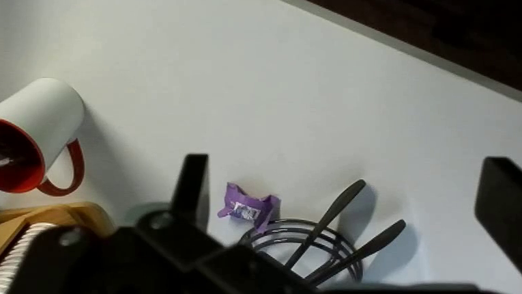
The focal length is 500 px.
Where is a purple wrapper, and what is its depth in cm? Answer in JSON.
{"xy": [248, 208], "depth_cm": 58.8}
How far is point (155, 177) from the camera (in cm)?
61.7
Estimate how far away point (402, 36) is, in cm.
61.1
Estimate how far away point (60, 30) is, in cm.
53.9
